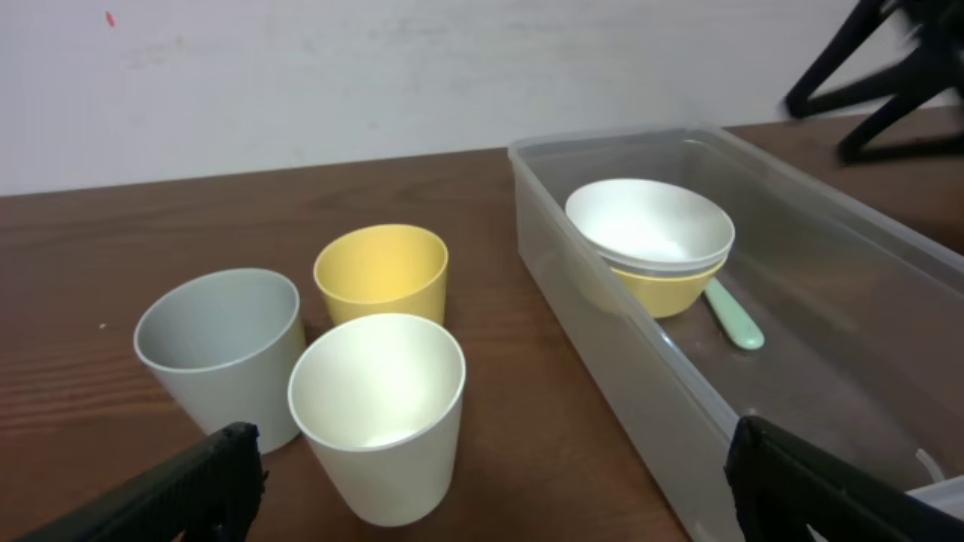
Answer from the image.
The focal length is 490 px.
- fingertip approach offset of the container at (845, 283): 8.1 inches
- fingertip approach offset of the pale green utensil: 8.5 inches
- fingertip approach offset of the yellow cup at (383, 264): 8.5 inches
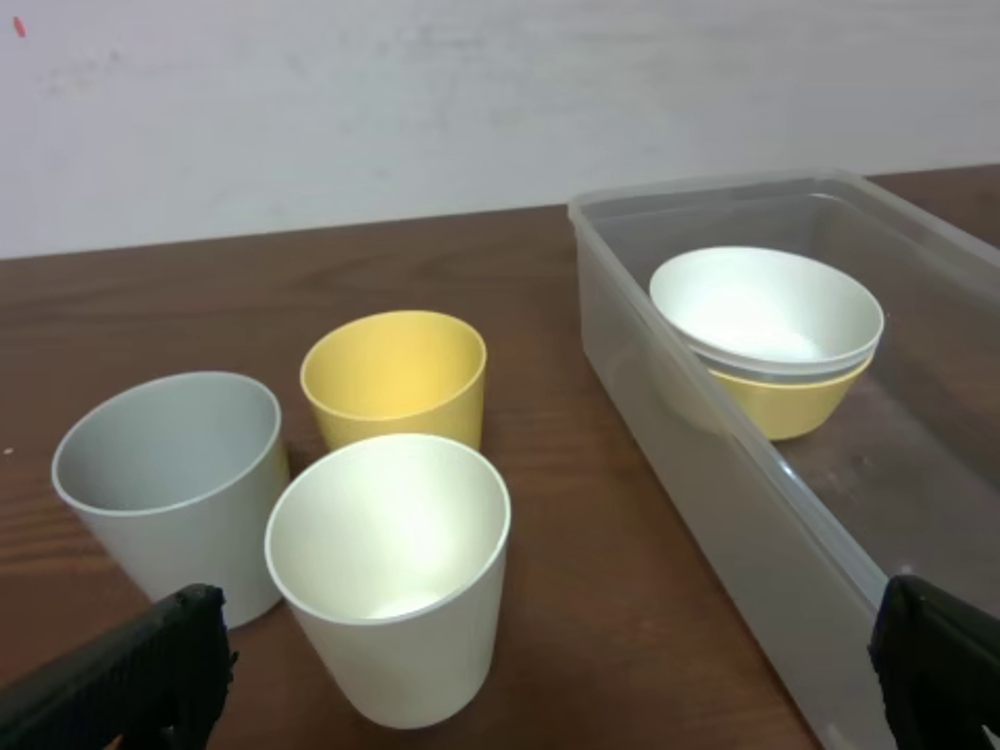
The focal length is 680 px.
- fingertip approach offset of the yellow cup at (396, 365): 8.5 inches
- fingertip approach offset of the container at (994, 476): 8.3 inches
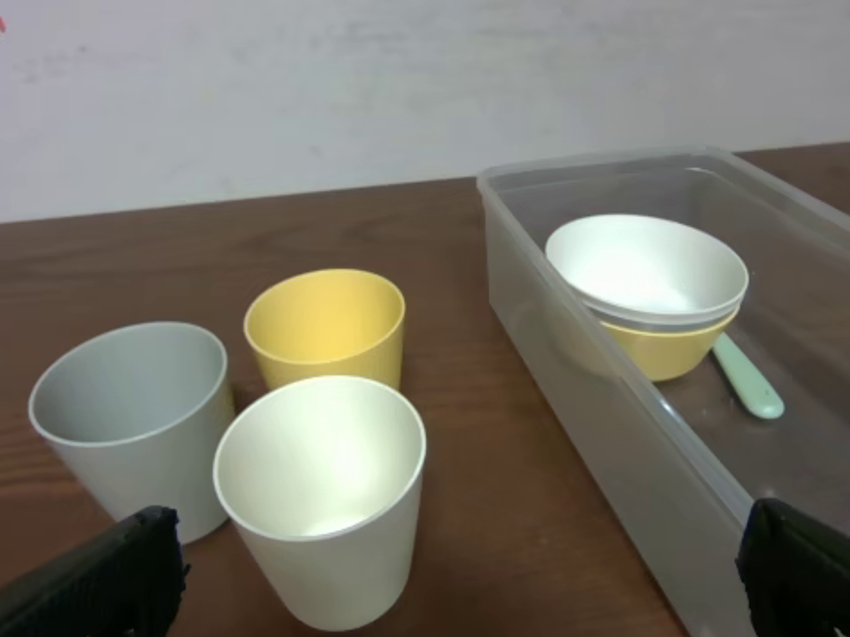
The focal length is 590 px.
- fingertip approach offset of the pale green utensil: 8.5 inches
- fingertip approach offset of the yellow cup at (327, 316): 8.5 inches
